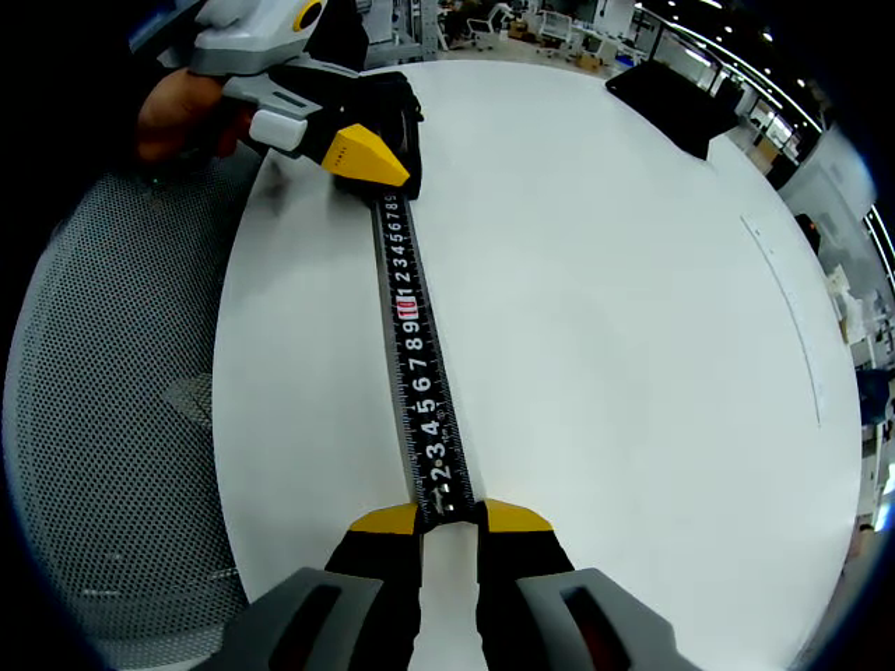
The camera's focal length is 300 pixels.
Operator: What is the depth value of the tape measure?
Robot: 12.5cm
Operator: How much jaw opening does the tape measure require?
Robot: 2.4cm
